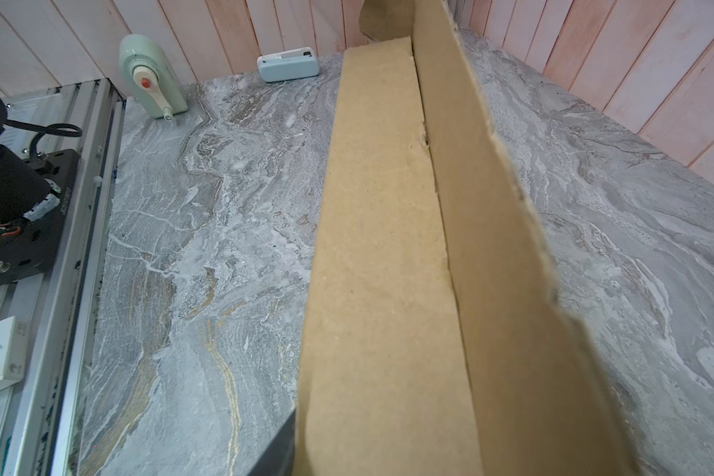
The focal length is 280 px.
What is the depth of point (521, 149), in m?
0.41
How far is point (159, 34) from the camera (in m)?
0.51
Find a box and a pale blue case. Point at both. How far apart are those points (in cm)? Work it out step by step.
Box: pixel (458, 406), depth ≈ 6.8 cm
Pale blue case: pixel (294, 64), depth ≈ 50.2 cm
Offset across the image ≈ 38.2 cm
Depth offset = 50.2 − 6.8 = 43.4 cm
Straight-line distance = √(offset across the image² + depth offset²) = √(38.2² + 43.4²) = 57.8 cm
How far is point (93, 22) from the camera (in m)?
0.47
